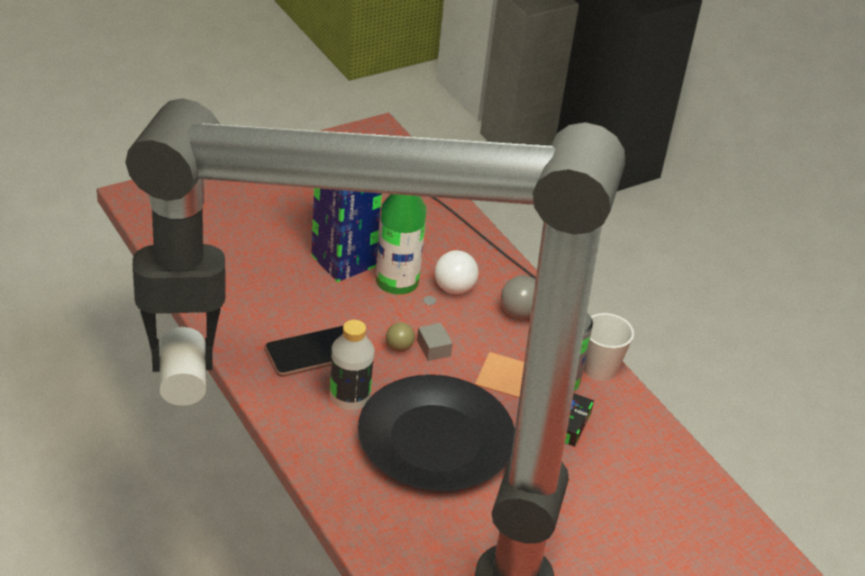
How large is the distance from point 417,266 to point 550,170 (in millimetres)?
855

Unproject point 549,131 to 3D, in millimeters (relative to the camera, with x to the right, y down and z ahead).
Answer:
(309, -414, 3833)

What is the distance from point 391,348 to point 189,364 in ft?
1.563

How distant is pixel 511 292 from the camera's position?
2157mm

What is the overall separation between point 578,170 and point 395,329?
79.4 cm

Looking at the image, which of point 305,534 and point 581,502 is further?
point 305,534

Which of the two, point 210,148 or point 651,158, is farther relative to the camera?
point 651,158

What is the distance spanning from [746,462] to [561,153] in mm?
1854

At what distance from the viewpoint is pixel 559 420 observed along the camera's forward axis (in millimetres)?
1578

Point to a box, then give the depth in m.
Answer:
[345,231], 2.164 m

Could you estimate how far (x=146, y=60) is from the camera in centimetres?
403.2

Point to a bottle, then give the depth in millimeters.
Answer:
[351, 367], 1968 millimeters

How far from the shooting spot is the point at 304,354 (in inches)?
82.17

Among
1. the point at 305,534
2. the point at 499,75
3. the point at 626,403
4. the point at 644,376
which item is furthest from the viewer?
the point at 499,75

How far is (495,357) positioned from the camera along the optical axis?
212.4 centimetres

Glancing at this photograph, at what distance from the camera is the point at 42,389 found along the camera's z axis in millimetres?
3056

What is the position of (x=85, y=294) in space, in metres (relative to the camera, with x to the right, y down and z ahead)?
(-0.789, 0.015, 3.288)

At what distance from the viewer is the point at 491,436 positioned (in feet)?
6.547

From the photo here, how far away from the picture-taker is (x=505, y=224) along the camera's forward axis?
3.616 metres
